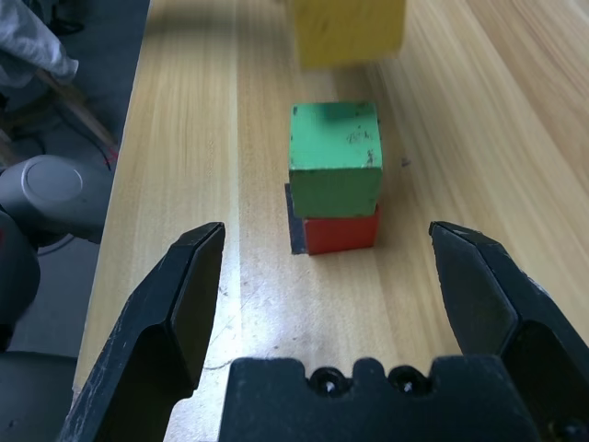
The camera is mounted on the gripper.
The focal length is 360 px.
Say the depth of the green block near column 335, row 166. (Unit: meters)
0.15 meters
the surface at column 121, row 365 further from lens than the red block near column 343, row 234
no
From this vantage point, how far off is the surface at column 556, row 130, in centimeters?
25 centimeters
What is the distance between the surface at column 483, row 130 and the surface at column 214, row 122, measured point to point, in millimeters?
196 millimeters
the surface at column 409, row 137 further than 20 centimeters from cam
yes
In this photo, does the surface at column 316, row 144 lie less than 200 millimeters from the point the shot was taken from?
yes
